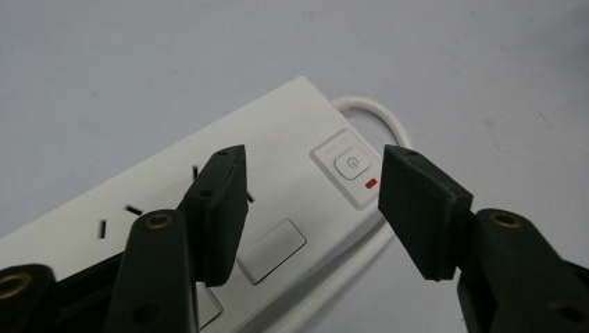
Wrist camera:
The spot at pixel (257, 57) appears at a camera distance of 8.2 in.
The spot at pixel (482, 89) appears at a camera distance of 8.7 in.
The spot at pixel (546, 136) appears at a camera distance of 8.3 in.
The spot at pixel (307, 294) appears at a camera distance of 5.5 in.
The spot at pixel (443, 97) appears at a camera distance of 8.4 in.
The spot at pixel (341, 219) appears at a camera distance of 5.5 in.
